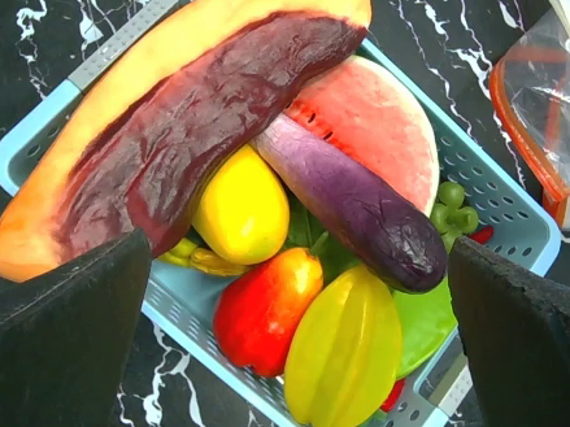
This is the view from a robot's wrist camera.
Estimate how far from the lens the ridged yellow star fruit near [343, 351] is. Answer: The depth is 276 mm.
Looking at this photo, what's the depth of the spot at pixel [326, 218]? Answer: 280 mm, roughly.
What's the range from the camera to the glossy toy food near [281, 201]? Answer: Looks like 295 mm.
